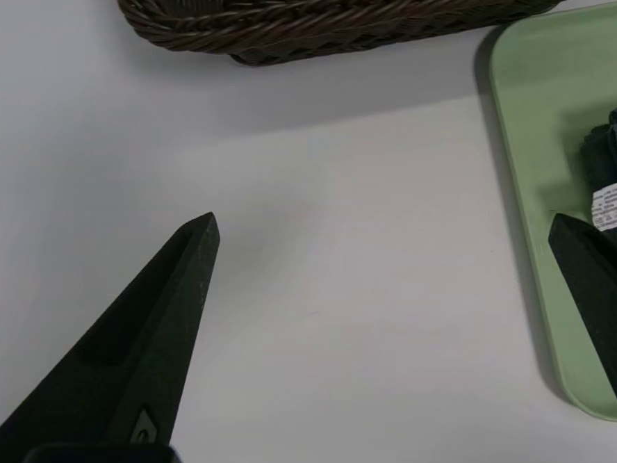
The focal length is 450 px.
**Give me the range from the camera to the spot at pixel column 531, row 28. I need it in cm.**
That's 29.8 centimeters.

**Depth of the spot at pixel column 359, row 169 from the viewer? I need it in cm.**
30.7 centimeters, roughly.

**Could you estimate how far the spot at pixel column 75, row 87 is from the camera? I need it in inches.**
The spot at pixel column 75, row 87 sits about 13.5 inches away.

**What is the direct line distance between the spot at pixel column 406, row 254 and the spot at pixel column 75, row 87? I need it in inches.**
That's roughly 10.5 inches.

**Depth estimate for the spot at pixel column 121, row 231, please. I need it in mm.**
About 322 millimeters from the camera.

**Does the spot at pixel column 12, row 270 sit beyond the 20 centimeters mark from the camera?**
Yes

